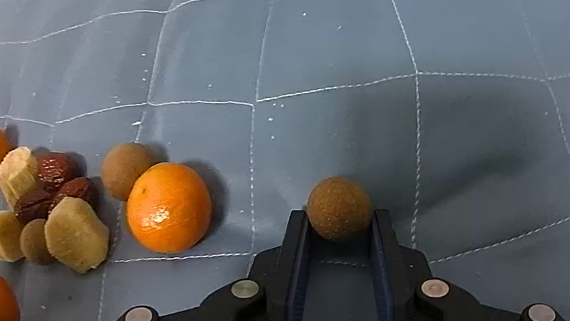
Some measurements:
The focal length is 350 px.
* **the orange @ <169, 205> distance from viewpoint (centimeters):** 11.0
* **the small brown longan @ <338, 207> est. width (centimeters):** 2.0
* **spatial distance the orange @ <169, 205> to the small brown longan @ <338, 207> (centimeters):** 5.8
